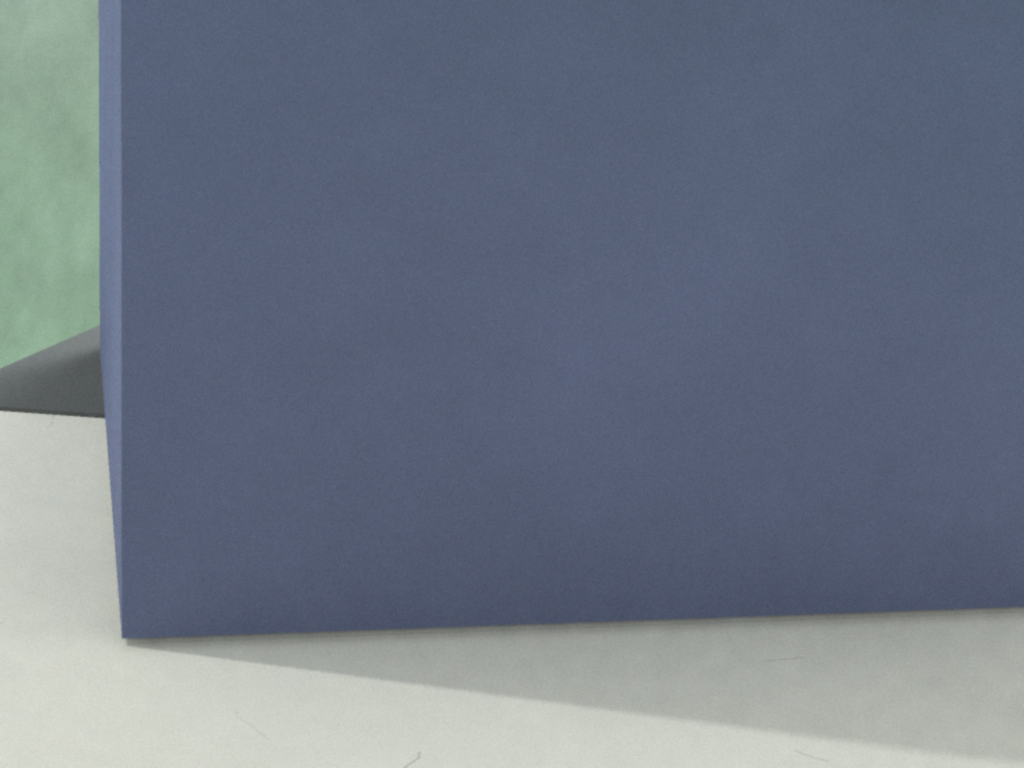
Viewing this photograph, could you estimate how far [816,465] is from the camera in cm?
47.6

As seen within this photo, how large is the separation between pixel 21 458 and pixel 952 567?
0.999 feet

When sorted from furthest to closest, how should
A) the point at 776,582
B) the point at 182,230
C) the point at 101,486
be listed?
1. the point at 101,486
2. the point at 776,582
3. the point at 182,230

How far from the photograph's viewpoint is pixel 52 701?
0.41 m

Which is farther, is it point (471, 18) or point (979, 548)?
point (979, 548)

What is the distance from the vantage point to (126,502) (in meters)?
0.44

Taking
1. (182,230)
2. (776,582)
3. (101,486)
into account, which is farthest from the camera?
(101,486)

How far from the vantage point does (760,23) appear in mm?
450

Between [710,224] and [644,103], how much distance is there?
0.03 metres

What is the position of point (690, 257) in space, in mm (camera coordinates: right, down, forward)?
(43, -31, 458)

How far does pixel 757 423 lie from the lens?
1.542 feet

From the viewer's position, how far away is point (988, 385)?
1.582ft

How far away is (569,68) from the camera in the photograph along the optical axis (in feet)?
1.45

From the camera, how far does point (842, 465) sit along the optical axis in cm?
47.8

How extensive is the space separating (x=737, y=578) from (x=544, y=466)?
0.06 metres

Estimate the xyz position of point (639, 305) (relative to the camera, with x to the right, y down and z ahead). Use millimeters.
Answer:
(31, -19, 457)

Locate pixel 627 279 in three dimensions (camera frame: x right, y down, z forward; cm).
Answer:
(2.8, -2.5, 45.5)

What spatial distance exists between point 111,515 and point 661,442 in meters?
0.18

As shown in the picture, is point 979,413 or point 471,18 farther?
point 979,413

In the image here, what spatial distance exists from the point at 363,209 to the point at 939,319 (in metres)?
0.15

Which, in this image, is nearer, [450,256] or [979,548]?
[450,256]

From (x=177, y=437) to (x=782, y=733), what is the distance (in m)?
0.15

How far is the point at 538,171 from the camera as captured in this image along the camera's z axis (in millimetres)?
445
